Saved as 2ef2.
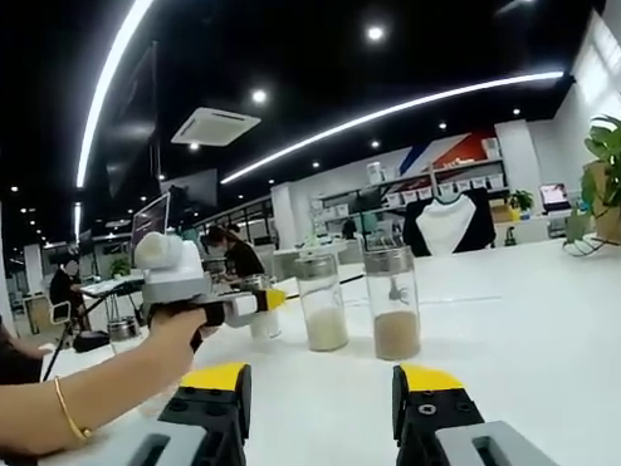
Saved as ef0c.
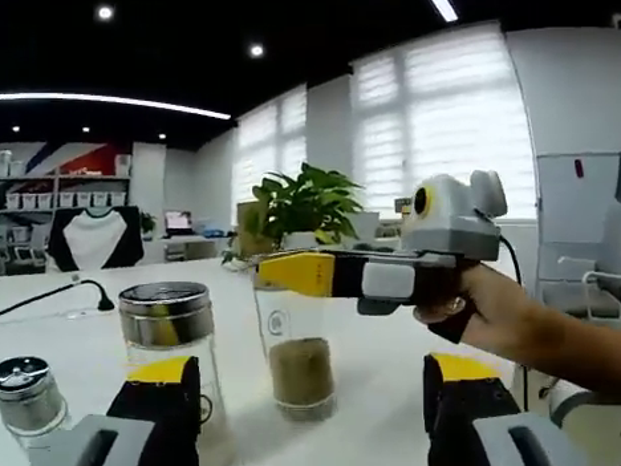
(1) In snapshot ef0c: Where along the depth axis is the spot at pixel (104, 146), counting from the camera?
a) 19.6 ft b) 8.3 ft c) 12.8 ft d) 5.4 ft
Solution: c
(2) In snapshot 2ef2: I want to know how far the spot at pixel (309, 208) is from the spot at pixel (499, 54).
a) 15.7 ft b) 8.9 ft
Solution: a
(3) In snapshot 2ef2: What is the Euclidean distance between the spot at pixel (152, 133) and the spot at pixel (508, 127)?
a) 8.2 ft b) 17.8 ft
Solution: b
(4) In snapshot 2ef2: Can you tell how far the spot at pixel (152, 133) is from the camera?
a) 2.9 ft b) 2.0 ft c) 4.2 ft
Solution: b
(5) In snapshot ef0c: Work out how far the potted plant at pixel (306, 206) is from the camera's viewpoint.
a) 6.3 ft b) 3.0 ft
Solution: b
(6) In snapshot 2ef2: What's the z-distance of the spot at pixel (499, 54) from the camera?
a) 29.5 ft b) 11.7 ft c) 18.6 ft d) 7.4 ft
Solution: d
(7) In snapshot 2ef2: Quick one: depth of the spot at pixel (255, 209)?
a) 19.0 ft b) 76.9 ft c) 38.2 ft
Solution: a
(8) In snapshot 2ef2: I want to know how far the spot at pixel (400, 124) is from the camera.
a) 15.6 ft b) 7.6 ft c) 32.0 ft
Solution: a
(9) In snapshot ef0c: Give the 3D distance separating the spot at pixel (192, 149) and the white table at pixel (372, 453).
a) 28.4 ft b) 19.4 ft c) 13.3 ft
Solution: b
